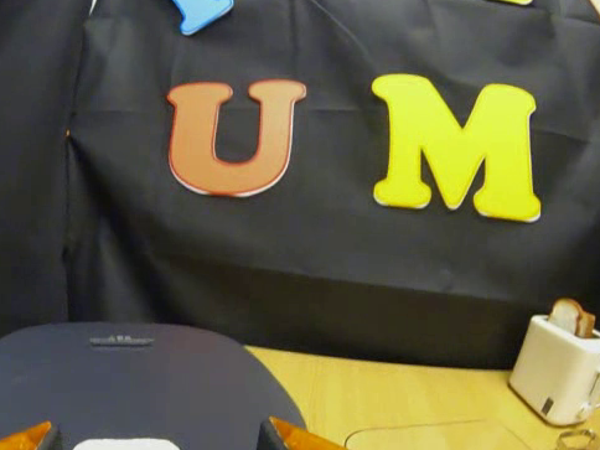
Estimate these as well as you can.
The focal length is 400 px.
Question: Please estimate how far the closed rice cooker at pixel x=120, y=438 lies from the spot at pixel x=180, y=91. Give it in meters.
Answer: 0.846

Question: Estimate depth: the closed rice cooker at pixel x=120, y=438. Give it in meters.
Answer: 0.139

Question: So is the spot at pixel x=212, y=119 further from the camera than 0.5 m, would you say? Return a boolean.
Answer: True

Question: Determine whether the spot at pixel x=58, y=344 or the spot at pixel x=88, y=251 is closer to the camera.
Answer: spot at pixel x=58, y=344

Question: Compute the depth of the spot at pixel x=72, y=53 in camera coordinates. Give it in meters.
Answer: 0.815

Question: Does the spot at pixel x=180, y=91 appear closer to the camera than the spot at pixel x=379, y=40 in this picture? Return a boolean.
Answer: False

